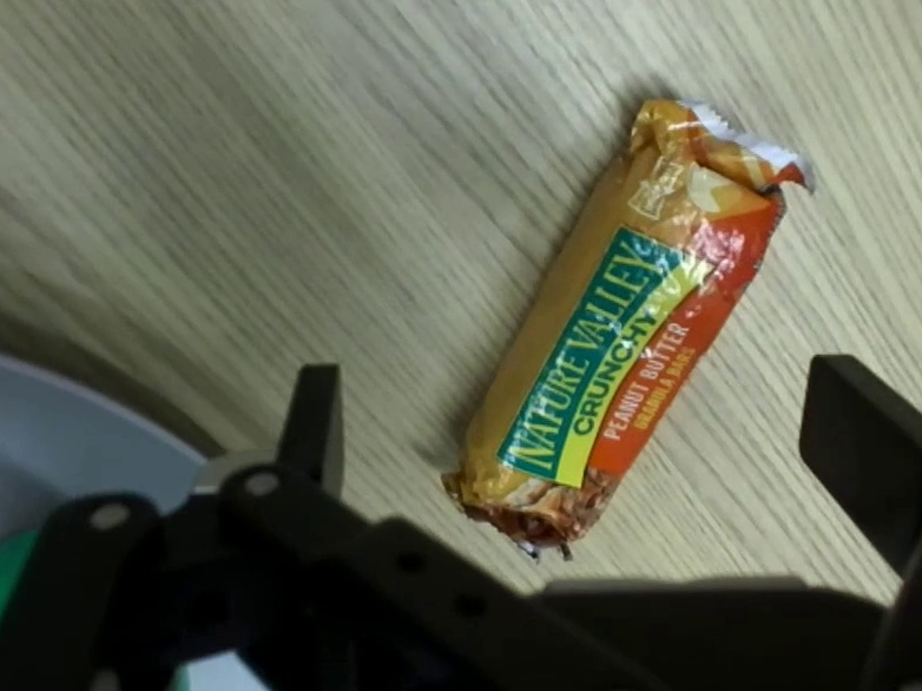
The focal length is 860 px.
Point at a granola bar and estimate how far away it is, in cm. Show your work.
Pixel: (617, 341)
Opposite edges: (481, 522), (737, 130)
Size in the image = sqrt((737 - 481)**2 + (522 - 130)**2) = 468 px
Actual size ~ 11.5 cm
Distance from the camera = focal length * actual size / size in the image = 860 * 11.5 / 468 = 21.1 cm
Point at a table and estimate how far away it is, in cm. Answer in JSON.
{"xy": [217, 119], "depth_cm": 19.5}
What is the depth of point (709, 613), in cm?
9.0
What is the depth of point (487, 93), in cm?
20.2
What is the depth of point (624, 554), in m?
0.268
